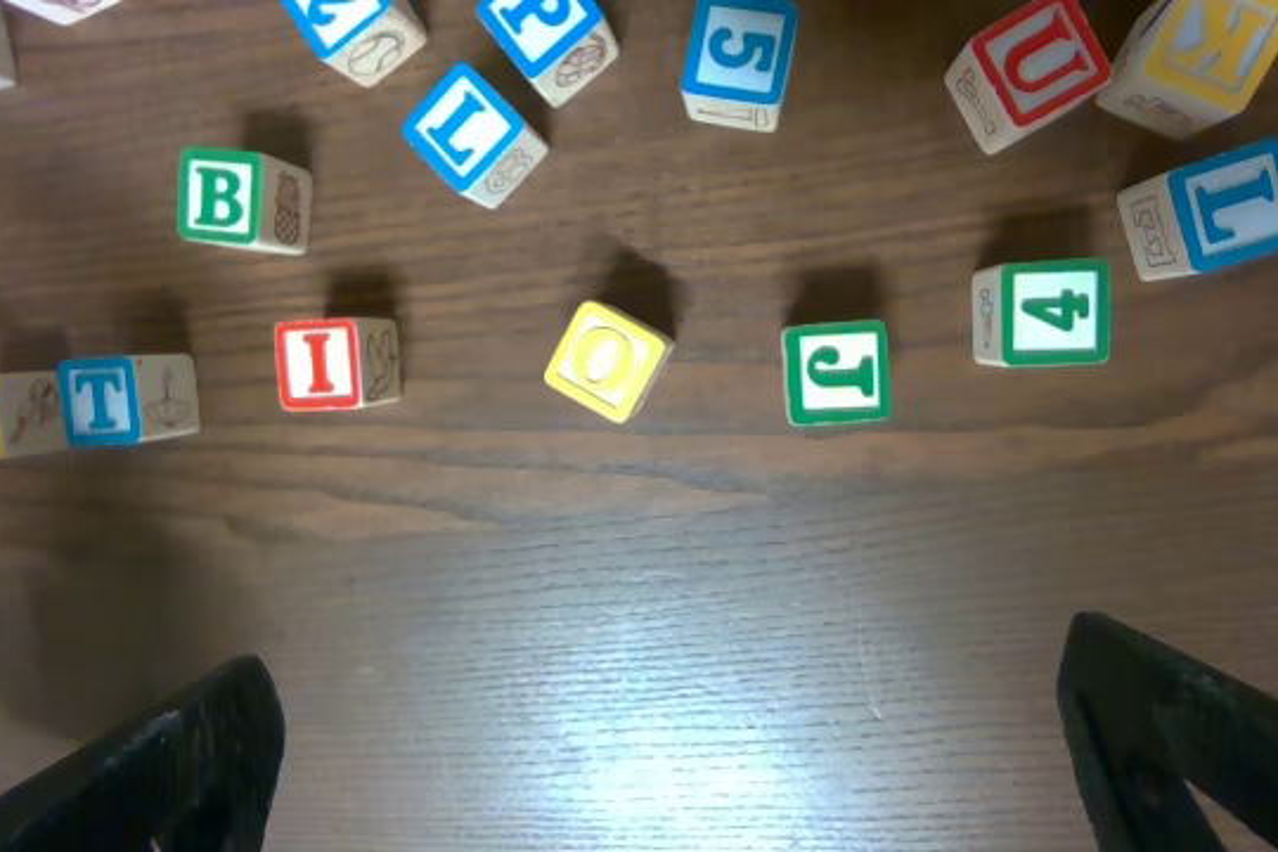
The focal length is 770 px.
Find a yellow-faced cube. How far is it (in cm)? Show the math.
Pixel: (614, 351)
Edges: (585, 404), (630, 318)
Size in the image = √((630 − 585)² + (404 − 318)²) = 97 px
True size ≈ 3.0 cm
Distance = focal length × true size ÷ size in the image = 770 × 3.0 ÷ 97 = 23.8 cm
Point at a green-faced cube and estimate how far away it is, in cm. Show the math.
Pixel: (1040, 299)
Edges: (1042, 263), (1042, 365)
Size in the image = 365 − 263 = 102 px
True size ≈ 2.9 cm
Distance = focal length × true size ÷ size in the image = 770 × 2.9 ÷ 102 = 21.9 cm
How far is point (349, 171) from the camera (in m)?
0.276
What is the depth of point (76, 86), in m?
0.287
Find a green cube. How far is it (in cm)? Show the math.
Pixel: (244, 192)
Edges: (240, 246), (249, 152)
Size in the image = √((249 − 240)² + (246 − 152)²) = 94 px
True size ≈ 3.1 cm
Distance = focal length × true size ÷ size in the image = 770 × 3.1 ÷ 94 = 25.4 cm
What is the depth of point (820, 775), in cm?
27.6
